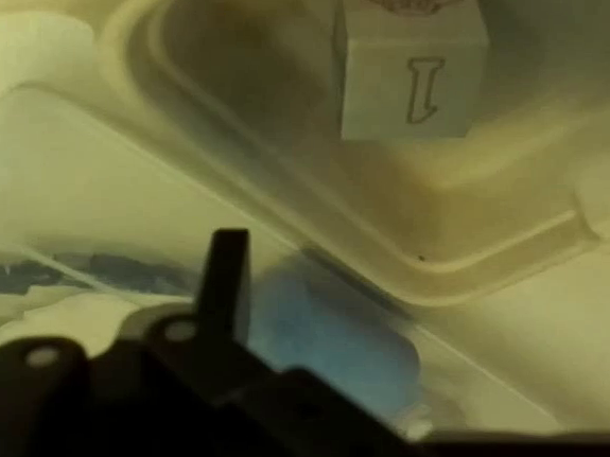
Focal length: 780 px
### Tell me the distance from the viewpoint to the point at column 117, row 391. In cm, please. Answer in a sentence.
The depth of the point at column 117, row 391 is 11.3 cm.

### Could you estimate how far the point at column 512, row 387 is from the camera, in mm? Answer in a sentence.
The distance between the lens and the point at column 512, row 387 is 339 mm.

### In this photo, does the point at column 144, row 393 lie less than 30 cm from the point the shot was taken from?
Yes.

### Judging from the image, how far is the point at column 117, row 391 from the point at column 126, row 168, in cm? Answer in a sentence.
The estimated distance from the point at column 126, row 168 to the point at column 117, row 391 is 12.1 cm.

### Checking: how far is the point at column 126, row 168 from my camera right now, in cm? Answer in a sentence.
The estimated depth of the point at column 126, row 168 from the camera is 22.4 cm.

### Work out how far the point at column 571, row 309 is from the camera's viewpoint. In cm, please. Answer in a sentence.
The camera is separated from the point at column 571, row 309 by 29.9 cm.

